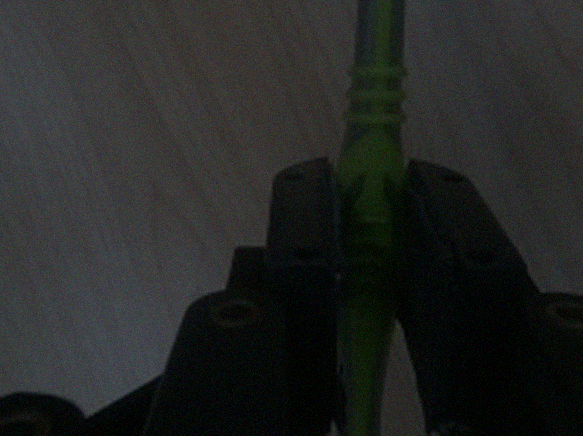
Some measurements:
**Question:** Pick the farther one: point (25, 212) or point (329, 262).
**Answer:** point (25, 212)

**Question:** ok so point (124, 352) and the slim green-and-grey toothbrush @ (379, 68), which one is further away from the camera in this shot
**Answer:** point (124, 352)

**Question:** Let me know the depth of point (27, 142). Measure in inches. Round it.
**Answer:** 7 inches

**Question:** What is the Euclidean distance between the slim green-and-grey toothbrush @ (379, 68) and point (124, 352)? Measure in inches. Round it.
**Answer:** 5 inches

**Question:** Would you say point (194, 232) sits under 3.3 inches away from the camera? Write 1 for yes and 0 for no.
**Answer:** 0

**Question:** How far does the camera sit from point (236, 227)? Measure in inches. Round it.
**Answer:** 7 inches

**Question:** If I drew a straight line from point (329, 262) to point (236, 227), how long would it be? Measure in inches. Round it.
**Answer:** 4 inches

